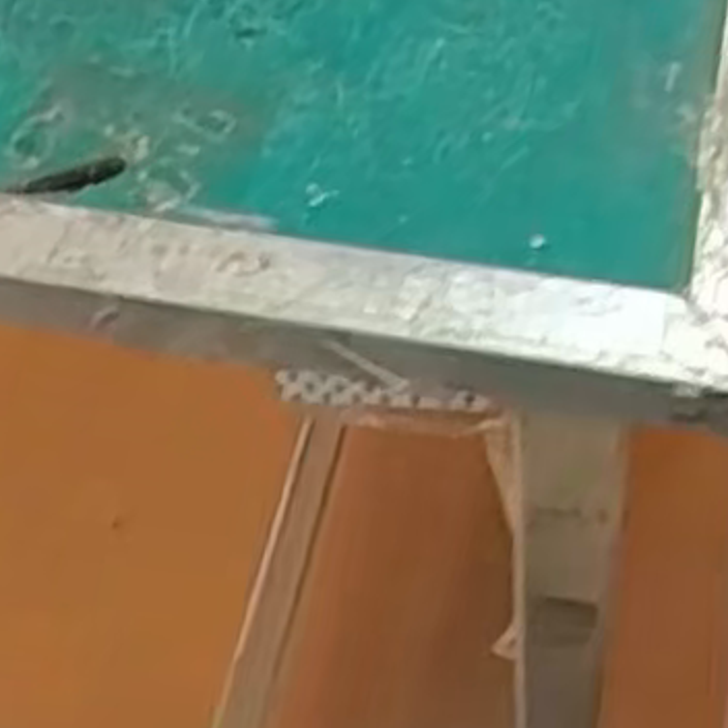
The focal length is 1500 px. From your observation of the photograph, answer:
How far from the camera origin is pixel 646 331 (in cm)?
30.5

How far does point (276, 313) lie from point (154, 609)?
87.4cm

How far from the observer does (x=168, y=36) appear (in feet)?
1.197

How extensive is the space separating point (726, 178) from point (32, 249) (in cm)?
15.3

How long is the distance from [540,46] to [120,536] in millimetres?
856

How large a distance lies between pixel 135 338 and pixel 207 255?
0.95 inches

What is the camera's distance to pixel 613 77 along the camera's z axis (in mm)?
344

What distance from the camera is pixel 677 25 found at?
35.0cm

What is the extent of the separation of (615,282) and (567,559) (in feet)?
0.464

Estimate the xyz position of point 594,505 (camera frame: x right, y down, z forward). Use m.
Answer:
(0.062, 0.038, 0.403)

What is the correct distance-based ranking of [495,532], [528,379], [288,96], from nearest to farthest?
1. [528,379]
2. [288,96]
3. [495,532]

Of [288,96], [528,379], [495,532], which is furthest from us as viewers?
[495,532]

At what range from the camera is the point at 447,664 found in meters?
1.104

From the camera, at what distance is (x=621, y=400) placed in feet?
1.017

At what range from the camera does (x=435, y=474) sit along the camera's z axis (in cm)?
109.9

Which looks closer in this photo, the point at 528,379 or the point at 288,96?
the point at 528,379

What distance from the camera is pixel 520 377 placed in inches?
12.26

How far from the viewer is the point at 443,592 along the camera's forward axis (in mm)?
1107

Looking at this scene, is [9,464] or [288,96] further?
[9,464]

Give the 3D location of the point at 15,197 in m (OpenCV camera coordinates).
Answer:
(-0.078, -0.038, 0.341)

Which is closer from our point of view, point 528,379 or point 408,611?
point 528,379

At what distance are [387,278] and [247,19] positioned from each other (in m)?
0.089

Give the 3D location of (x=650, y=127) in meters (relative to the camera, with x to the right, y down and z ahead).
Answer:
(0.065, -0.054, 0.335)
